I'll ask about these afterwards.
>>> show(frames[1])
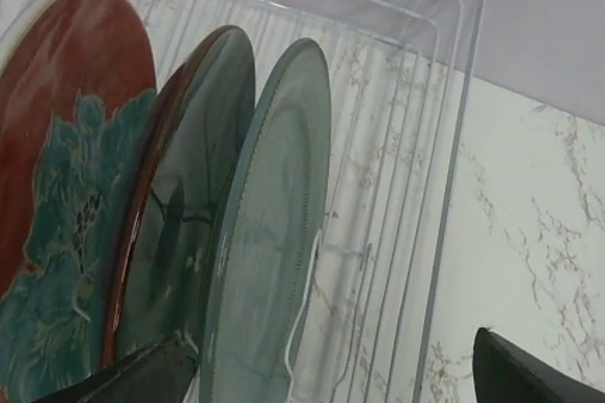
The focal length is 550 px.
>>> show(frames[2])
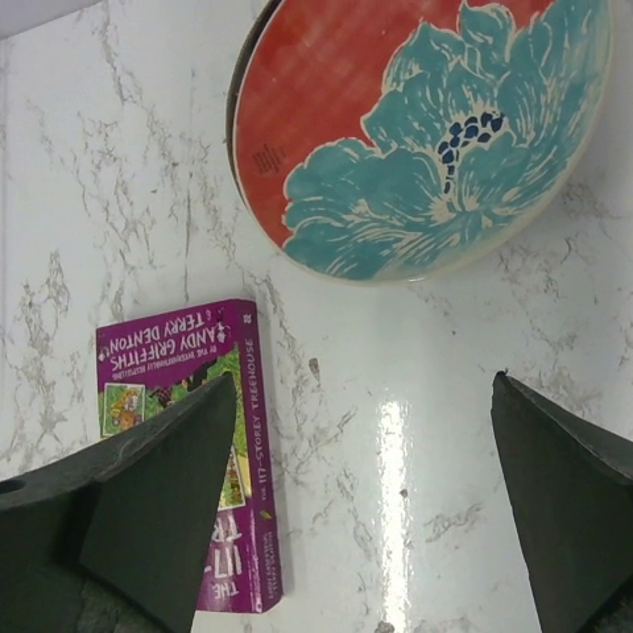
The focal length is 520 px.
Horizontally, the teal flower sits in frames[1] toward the left.
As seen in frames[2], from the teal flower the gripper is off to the left.
